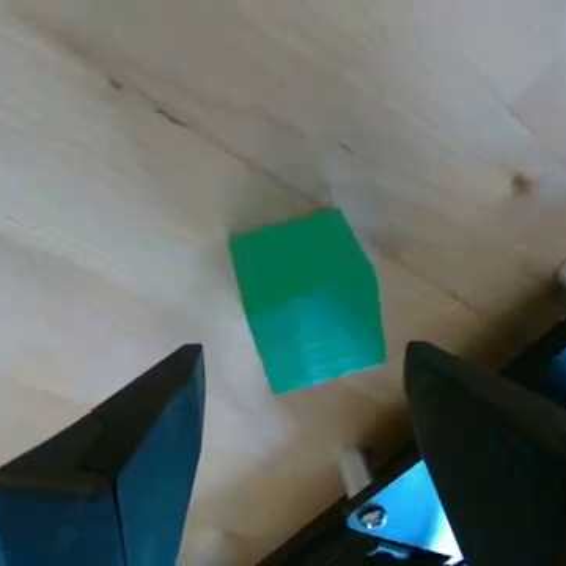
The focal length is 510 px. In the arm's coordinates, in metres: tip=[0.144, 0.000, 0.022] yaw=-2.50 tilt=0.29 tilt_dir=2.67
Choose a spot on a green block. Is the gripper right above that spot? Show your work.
Green block: pixel (305, 275)
Going straight down, the gripper lands at: (296, 325)
Error right in the image ≈ 0.003 m
Error up in the image ≈ 0.009 m
Image right, in the arm's axes = (cos(yaw), sin(yaw)) = (cos(-2.50), sin(-2.50)) = (-0.801, -0.598)
Image up, in the arm's axes = (-sin(yaw), cos(yaw)) = (0.598, -0.801)
Move = error right × image right + error up × image up = 0.003 × (-0.801, -0.598) + 0.009 × (0.598, -0.801) = (0.003, -0.009) m
New position = tip + move = (0.144, 0.000) + (0.003, -0.009) = (0.147, -0.009) m
Length of the move = √(0.003² + (-0.009)²) = 0.009 m
Lined up (within 0.02 m)? 0.009 < 0.02, so yes
